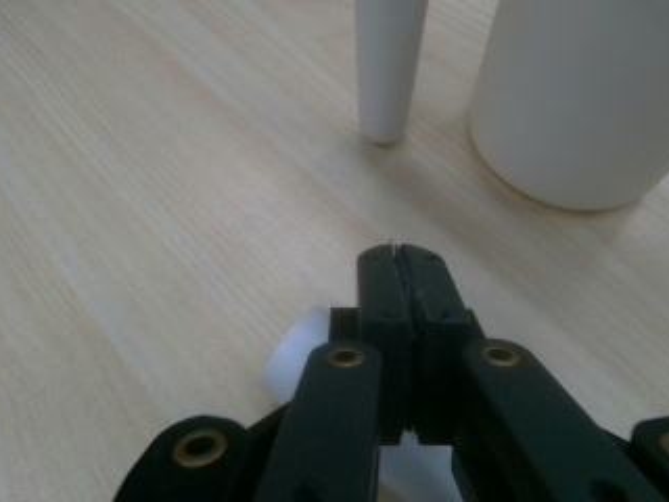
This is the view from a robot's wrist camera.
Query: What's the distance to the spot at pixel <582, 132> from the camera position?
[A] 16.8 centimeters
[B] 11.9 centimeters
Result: [B] 11.9 centimeters
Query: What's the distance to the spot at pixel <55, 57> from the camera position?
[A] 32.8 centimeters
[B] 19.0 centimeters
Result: [B] 19.0 centimeters
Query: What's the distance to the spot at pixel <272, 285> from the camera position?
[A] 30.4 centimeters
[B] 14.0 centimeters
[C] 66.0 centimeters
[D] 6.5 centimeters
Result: [B] 14.0 centimeters
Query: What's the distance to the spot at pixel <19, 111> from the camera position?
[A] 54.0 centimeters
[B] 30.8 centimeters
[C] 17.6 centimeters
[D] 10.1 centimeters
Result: [C] 17.6 centimeters
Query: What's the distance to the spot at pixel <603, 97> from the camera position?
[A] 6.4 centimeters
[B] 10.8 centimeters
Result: [B] 10.8 centimeters
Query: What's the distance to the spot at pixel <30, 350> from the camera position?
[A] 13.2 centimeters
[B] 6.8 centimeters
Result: [A] 13.2 centimeters
